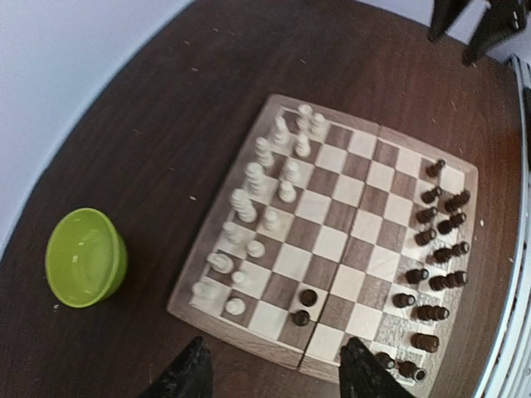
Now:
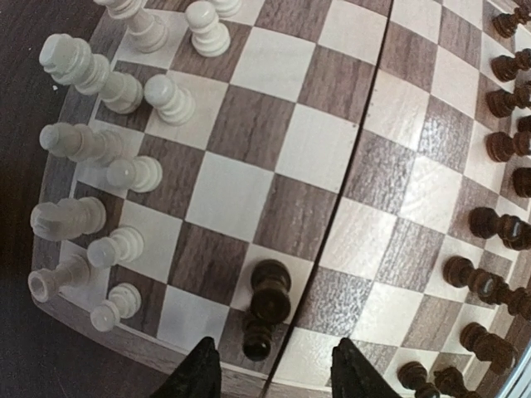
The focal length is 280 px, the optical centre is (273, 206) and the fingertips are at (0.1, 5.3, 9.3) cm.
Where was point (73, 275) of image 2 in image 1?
[206, 292]
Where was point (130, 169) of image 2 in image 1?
[249, 246]
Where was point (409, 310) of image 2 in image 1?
[375, 320]
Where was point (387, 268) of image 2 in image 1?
[362, 297]
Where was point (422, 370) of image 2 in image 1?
[390, 359]
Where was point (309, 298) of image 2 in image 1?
[325, 308]
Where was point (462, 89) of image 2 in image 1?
[401, 212]
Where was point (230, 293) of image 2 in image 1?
[289, 304]
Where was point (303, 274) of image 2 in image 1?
[323, 297]
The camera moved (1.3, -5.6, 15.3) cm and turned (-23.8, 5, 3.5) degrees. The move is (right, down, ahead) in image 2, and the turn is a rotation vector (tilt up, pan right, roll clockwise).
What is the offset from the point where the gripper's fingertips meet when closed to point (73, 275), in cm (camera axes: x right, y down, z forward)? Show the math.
In image 1: (206, 292)
Lens distortion: too large to triangulate
Depth by eye ≈ 10.4 cm
Right of the camera ≈ -9.2 cm
Down from the camera ≈ 3.2 cm
From the fingertips = (right, down, depth) − fingertips = (-9.2, 3.2, 10.4) − (0.1, 5.3, 9.3) = (-9.3, -2.1, 1.1) cm
Would closing now pinch that exact spot? no
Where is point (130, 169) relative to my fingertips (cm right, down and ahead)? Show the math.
In image 1: (249, 246)
Lens distortion: too large to triangulate
Depth by eye ≈ 8.8 cm
Right of the camera ≈ -4.9 cm
Down from the camera ≈ -1.3 cm
From the fingertips = (right, down, depth) − fingertips = (-4.9, -1.3, 8.8) − (0.1, 5.3, 9.3) = (-5.0, -6.6, -0.5) cm
Would closing now pinch that exact spot? no
